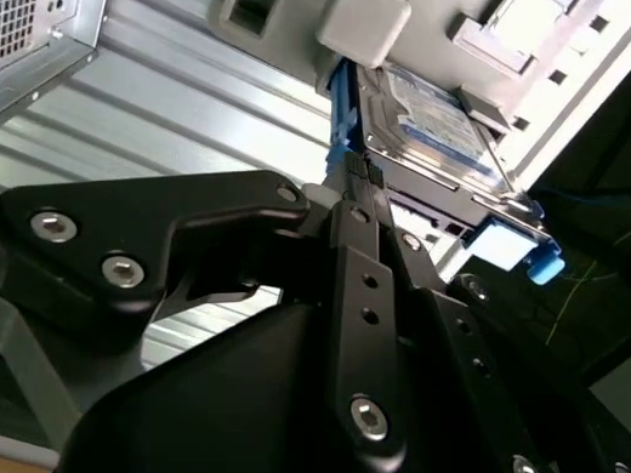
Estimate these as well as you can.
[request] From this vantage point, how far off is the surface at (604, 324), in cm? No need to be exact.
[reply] 161 cm
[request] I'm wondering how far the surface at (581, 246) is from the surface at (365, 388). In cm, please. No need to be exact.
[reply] 150 cm
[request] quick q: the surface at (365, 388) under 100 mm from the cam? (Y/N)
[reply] Y
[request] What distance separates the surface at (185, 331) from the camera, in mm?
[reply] 496 mm
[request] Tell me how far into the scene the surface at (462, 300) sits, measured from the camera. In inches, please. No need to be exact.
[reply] 5 in
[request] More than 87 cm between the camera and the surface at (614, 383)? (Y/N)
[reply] Y
